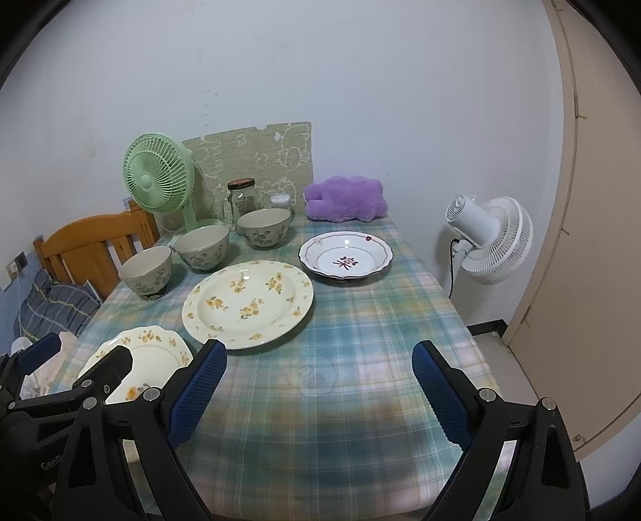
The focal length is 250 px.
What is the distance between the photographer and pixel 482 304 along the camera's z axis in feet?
3.31

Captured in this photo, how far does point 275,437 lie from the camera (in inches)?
8.26

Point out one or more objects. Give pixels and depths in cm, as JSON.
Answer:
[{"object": "desk", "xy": [353, 321], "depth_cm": 35.0}]

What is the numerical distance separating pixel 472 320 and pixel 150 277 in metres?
1.31

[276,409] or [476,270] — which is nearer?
[276,409]

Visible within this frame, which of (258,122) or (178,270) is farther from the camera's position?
(258,122)

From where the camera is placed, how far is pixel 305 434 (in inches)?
8.39

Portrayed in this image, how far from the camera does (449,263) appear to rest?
2.846 ft

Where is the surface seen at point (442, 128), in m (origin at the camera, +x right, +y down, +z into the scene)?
(0.381, -0.449, 0.593)

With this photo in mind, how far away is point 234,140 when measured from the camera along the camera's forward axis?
1.976 feet

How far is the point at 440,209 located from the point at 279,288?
63.6cm

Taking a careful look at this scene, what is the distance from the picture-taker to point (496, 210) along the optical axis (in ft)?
1.94

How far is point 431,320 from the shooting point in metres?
0.34

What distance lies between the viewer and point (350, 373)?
0.28m

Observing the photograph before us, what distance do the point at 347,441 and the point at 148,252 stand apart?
1.676ft

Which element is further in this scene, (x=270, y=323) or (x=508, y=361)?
(x=508, y=361)

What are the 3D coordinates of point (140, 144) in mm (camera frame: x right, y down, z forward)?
(-407, -297, 394)

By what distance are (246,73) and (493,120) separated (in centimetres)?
79.7
